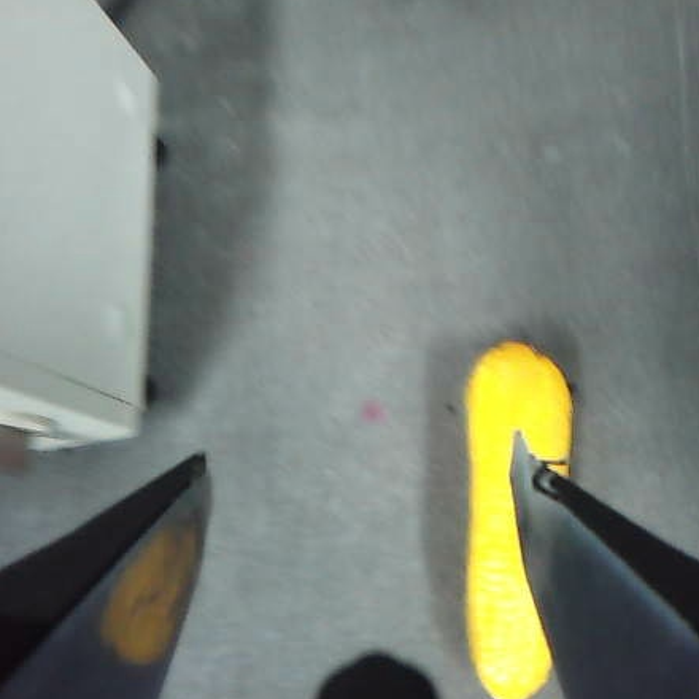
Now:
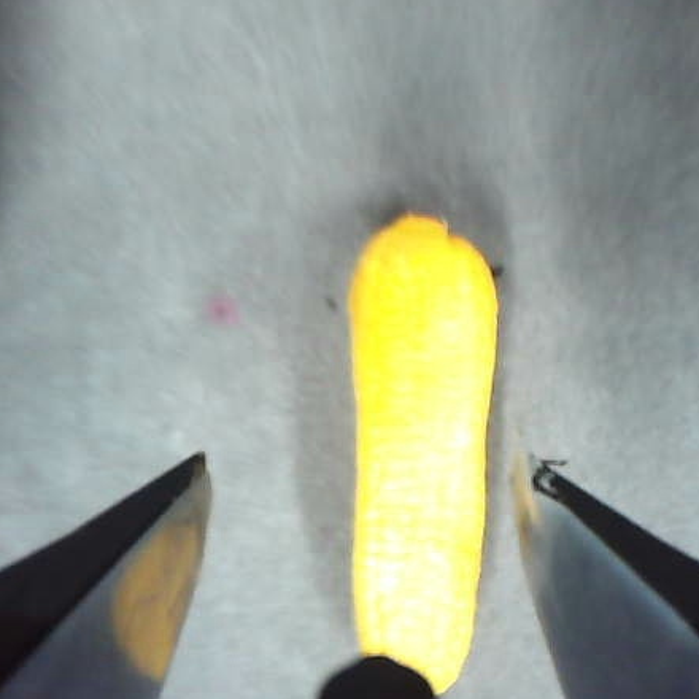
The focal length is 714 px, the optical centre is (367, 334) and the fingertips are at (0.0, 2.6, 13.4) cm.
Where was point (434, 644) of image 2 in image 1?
[521, 658]
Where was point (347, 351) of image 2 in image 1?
[461, 439]
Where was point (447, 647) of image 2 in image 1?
[530, 662]
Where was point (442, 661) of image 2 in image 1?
[526, 674]
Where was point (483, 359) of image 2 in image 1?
[559, 434]
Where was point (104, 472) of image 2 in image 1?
[280, 526]
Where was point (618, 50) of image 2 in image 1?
[651, 243]
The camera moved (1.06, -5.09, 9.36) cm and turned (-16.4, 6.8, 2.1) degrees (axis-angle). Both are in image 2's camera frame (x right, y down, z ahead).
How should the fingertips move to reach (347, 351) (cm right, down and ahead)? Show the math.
Same point in image 1: (461, 439)
Lens distortion: small
Without the rotation = (461, 439) rotated by (16.4, -6.8, -2.1) degrees = (375, 231)
Shift in y = 231 - 351 = -120 px
Pixels from centre = 231 - 334 = -103 px
Depth = (focal length * move down - pixels from centre * move ahead) / shift = (714 * (-5.09) - (-103) * 9.36) / (-120) = (-3634.26 - (-964.08)) / (-120) = -2670.18 / (-120) = 22.3 cm
Right of the camera = (x - centre x) * depth / focal length = (347 - 367) * 22.3 / 714 = -0.6 cm
Down from the camera = (y - centre y) * depth / focal length = (351 - 334) * 22.3 / 714 = 0.5 cm
From the fingertips = (right, down, depth) - fingertips = (-0.6, 0.5, 22.3) - (0.0, 2.6, 13.4) = (-0.6, -2.1, 8.9) cm
Between the fingers? no
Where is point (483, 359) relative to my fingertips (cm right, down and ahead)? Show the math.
Same point in image 1: (559, 434)
Lens distortion: small
Without the rotation = (559, 434) rotated by (16.4, -6.8, -2.1) degrees = (470, 223)
Shift in y = 223 - 359 = -136 px
Pixels from centre = 223 - 334 = -111 px
Depth = (focal length * move down - pixels from centre * move ahead) / shift = (714 * (-5.09) - (-111) * 9.36) / (-136) = (-3634.26 - (-1038.96)) / (-136) = -2595.3 / (-136) = 19.1 cm
Right of the camera = (x - centre x) * depth / focal length = (483 - 367) * 19.1 / 714 = 3.1 cm
Down from the camera = (y - centre y) * depth / focal length = (359 - 334) * 19.1 / 714 = 0.7 cm
From the fingertips = (right, down, depth) - fingertips = (3.1, 0.7, 19.1) - (0.0, 2.6, 13.4) = (3.1, -1.9, 5.7) cm
Between the fingers? no
